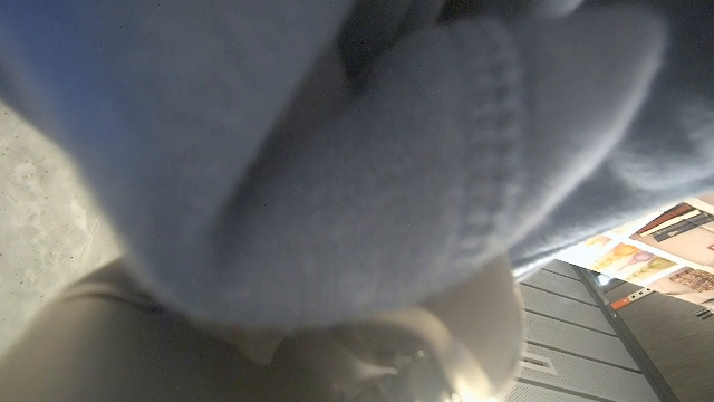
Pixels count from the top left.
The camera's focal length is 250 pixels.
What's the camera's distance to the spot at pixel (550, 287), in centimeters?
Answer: 171.6cm
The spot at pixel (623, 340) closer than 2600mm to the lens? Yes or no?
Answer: yes
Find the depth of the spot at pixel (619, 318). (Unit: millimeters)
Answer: 1667mm
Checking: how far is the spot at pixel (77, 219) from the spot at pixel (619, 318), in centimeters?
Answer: 271.4cm
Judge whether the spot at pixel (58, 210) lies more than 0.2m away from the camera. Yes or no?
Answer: yes
